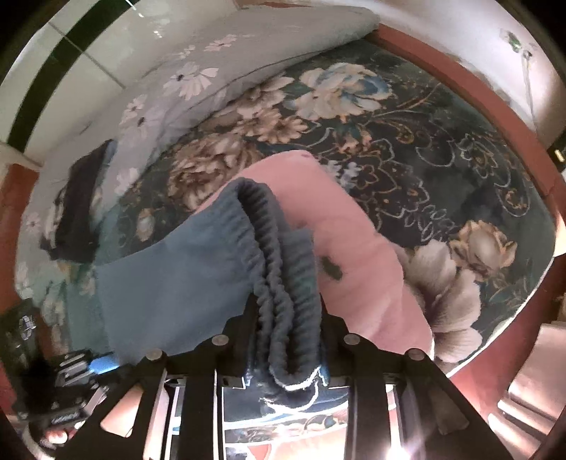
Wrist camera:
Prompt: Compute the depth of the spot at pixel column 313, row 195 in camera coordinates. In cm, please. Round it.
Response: 18 cm.

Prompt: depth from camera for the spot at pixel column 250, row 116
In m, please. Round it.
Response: 0.38 m.

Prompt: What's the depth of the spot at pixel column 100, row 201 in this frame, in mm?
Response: 487 mm.

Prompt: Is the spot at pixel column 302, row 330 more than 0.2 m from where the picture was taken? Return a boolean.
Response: False

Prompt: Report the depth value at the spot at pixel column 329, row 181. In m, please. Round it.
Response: 0.18 m.

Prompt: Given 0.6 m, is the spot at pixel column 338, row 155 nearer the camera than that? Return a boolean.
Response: True

